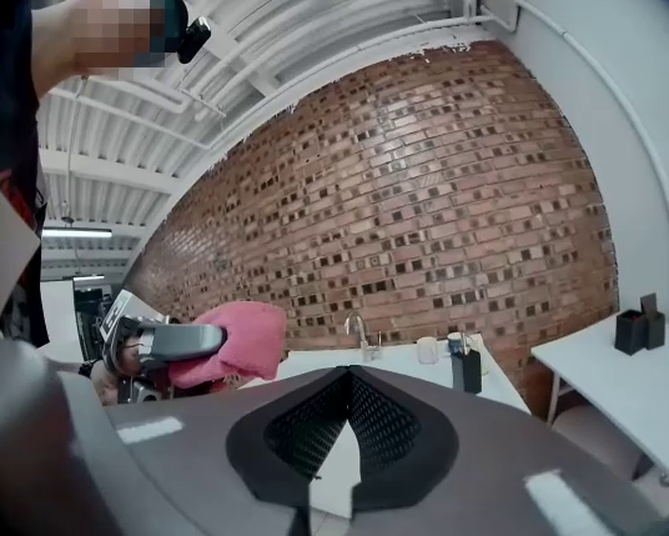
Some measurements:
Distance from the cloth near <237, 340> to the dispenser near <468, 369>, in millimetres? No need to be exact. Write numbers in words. Five hundred sixty-two millimetres
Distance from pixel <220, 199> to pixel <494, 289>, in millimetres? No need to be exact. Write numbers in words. One thousand nine hundred ninety-three millimetres
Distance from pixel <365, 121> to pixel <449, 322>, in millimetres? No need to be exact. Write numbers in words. One thousand one hundred fifty-seven millimetres
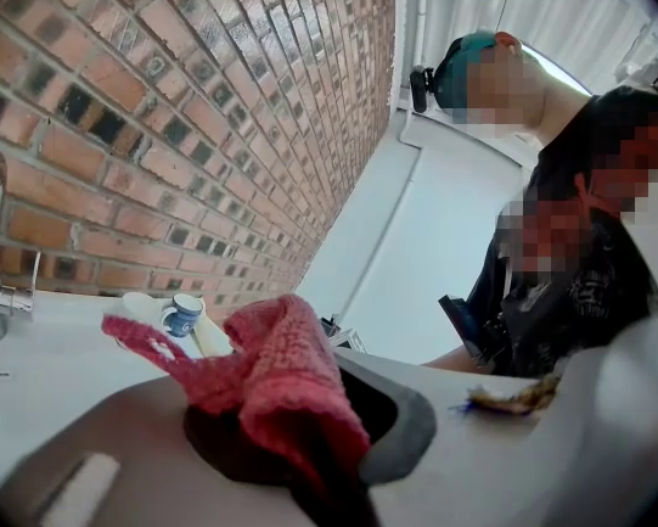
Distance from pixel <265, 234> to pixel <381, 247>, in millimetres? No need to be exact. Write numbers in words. Eight hundred sixty-five millimetres
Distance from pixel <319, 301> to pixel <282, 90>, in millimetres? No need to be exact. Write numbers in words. One thousand two hundred fifteen millimetres
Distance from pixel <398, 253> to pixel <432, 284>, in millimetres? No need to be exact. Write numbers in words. Three hundred twenty-six millimetres
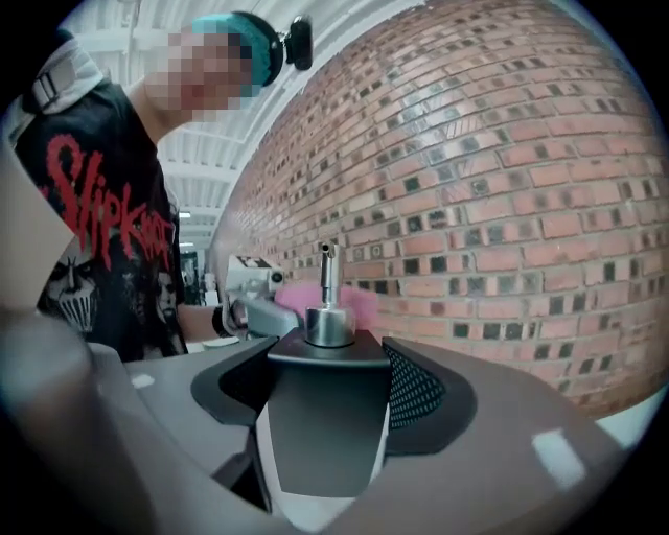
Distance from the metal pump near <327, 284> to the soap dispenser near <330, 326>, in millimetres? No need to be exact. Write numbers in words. Twenty-seven millimetres
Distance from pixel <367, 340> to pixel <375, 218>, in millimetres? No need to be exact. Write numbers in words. Four hundred seventy-nine millimetres
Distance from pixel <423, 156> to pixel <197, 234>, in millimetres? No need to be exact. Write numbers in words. Five thousand three hundred thirty-two millimetres
